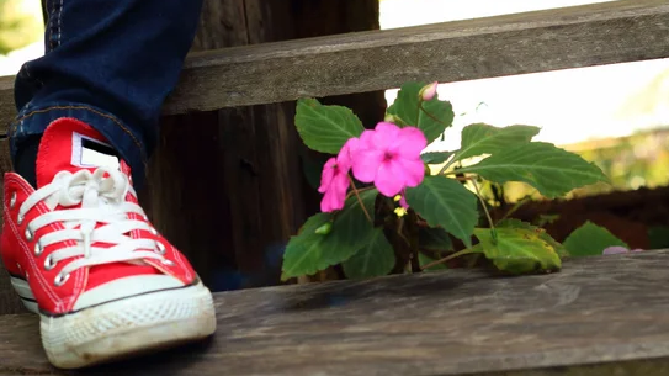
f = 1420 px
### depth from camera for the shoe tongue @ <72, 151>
91.6 cm

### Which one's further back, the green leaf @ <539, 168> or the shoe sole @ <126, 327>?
The green leaf

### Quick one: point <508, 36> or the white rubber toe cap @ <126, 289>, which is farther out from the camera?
Point <508, 36>

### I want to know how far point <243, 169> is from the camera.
123.9 cm

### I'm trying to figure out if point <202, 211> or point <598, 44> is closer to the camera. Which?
Point <598, 44>

